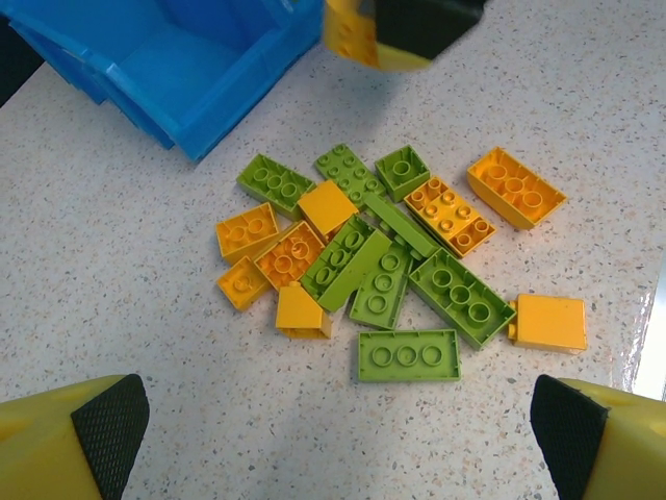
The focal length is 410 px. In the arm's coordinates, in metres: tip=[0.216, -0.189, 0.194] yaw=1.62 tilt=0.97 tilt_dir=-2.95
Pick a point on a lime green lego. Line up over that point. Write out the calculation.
Lime green lego: at (391, 356)
Spot straight below the gripper: (397, 437)
Gap right in the image ≈ 0.000 m
Gap up in the image ≈ 0.047 m
Image right, in the arm's axes = (cos(yaw), sin(yaw)) = (cos(1.62), sin(1.62)) = (-0.049, 0.999)
Image up, in the arm's axes = (-sin(yaw), cos(yaw)) = (-0.999, -0.049)
Move = gap right × image right + gap up × image up = 0.000 × (-0.049, 0.999) + 0.047 × (-0.999, -0.049) = (-0.047, -0.002) m
Goal = tip + move = (0.216, -0.189) + (-0.047, -0.002) = (0.169, -0.191) m
Length of the move = √((-0.047)² + (-0.002)²) = 0.047 m
Already lined up (within 0.02 m)? 0.047 ≥ 0.02, so no
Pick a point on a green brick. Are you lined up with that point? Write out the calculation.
Green brick: at (264, 179)
Spot straight below the gripper: (397, 437)
Gap right in the image ≈ -0.095 m
Gap up in the image ≈ 0.192 m
Image right, in the arm's axes = (cos(yaw), sin(yaw)) = (cos(1.62), sin(1.62)) = (-0.049, 0.999)
Image up, in the arm's axes = (-sin(yaw), cos(yaw)) = (-0.999, -0.049)
Move = gap right × image right + gap up × image up = -0.095 × (-0.049, 0.999) + 0.192 × (-0.999, -0.049) = (-0.187, -0.104) m
Goal = tip + move = (0.216, -0.189) + (-0.187, -0.104) = (0.029, -0.293) m
Length of the move = √((-0.187)² + (-0.104)²) = 0.214 m
Lined up (within 0.02 m)? 0.214 ≥ 0.02, so no
